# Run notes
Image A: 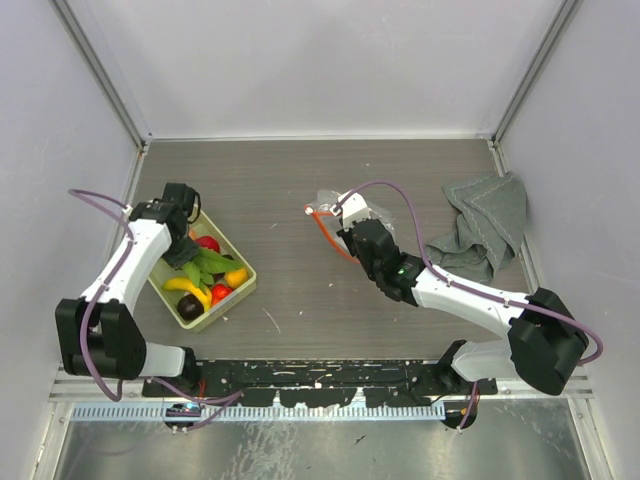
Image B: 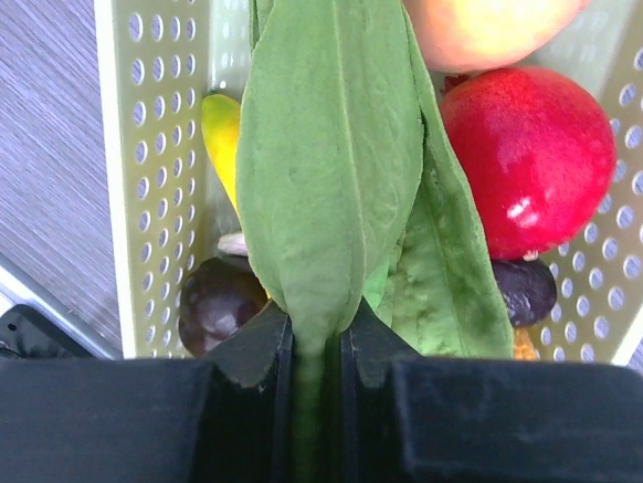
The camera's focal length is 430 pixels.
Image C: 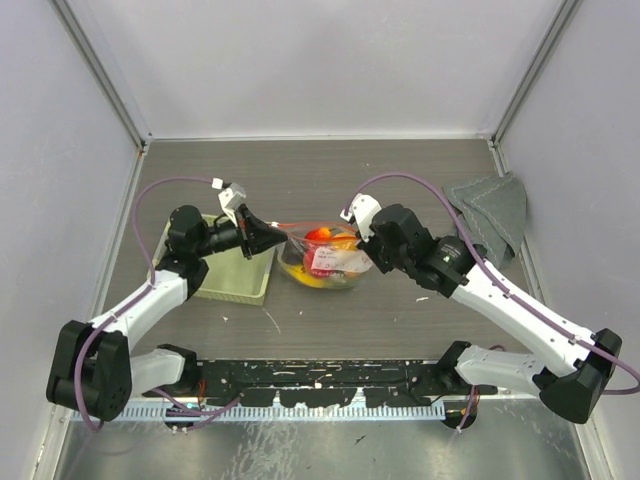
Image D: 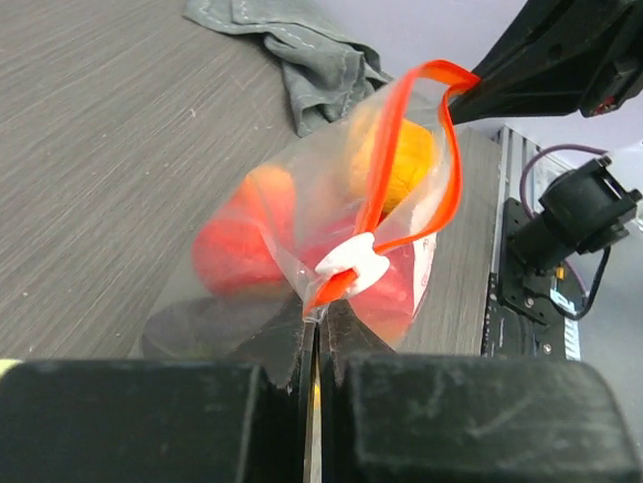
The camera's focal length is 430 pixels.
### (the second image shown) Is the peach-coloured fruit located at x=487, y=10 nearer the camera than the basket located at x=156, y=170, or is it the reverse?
the peach-coloured fruit

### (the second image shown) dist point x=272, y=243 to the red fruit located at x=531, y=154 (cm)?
approx. 10.1 centimetres

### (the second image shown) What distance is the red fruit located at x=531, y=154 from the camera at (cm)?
approx. 14.9 centimetres

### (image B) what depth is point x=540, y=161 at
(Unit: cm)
approx. 14.9 centimetres

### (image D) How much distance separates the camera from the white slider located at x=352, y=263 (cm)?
approx. 13.1 centimetres

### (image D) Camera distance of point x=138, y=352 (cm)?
approx. 31.7 centimetres

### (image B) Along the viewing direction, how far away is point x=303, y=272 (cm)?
approx. 10.1 centimetres

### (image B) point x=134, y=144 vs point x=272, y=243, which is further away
point x=134, y=144

